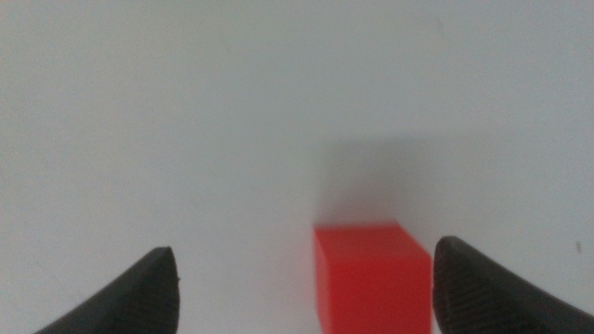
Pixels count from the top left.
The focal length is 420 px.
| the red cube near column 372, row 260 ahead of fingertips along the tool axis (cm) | 5 |
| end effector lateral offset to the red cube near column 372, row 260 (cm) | 3 to the right |
